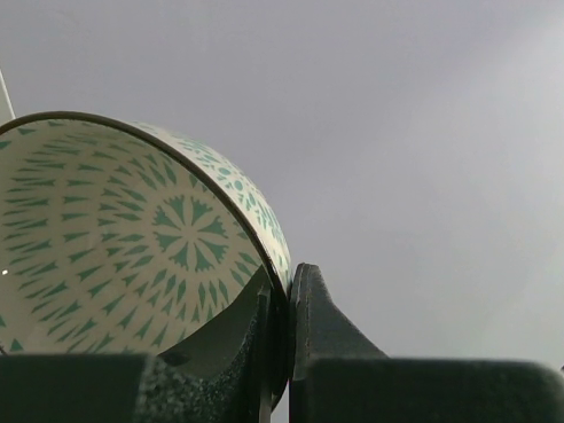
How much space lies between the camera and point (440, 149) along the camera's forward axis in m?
0.53

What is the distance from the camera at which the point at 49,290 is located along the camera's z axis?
0.575 feet

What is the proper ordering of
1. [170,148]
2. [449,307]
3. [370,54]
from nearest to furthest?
[170,148]
[370,54]
[449,307]

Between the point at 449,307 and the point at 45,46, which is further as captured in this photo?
the point at 449,307

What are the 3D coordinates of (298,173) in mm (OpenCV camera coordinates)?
(19, -42, 506)

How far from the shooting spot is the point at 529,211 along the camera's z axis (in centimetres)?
58.5

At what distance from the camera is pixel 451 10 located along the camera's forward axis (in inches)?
18.30

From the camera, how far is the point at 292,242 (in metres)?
0.54

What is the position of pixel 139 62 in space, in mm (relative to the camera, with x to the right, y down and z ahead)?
(-134, -141, 434)

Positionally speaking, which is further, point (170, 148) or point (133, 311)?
point (133, 311)

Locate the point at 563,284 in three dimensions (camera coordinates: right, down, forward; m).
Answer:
(0.430, 0.112, 0.654)

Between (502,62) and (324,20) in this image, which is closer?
(324,20)

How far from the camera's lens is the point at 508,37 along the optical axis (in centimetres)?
48.6

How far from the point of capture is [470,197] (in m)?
0.56

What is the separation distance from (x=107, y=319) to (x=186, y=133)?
0.31 m

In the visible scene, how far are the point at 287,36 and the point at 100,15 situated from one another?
17.2 centimetres

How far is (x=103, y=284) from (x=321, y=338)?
0.13 m

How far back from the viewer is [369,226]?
54.9 cm

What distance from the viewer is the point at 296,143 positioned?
19.38 inches

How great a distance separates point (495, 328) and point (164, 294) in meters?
0.62

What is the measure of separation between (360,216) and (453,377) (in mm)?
516

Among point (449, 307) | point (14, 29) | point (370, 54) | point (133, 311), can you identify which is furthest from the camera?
point (449, 307)

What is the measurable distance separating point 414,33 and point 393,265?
11.10 inches
